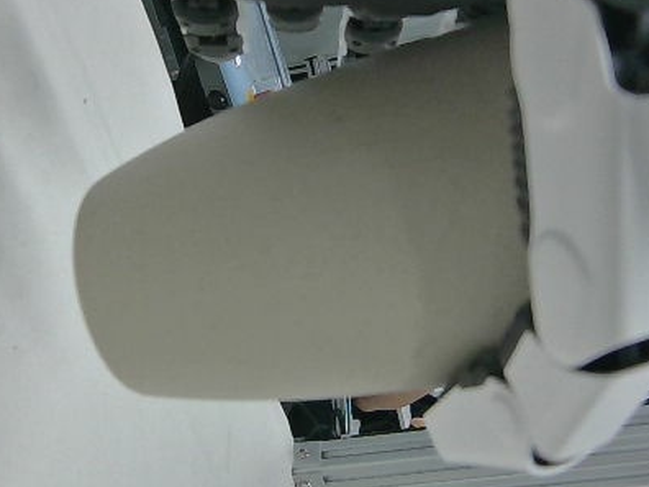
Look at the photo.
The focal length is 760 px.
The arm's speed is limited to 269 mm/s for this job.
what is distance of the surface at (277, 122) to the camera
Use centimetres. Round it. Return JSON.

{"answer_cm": 13}

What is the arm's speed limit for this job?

The arm's speed limit is 269 mm/s.

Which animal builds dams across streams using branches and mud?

The beaver

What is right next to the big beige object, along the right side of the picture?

White and black parts of a robotic hand are next to it.

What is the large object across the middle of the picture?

It appears to be a smooth, plain cup lying sideways in the view.

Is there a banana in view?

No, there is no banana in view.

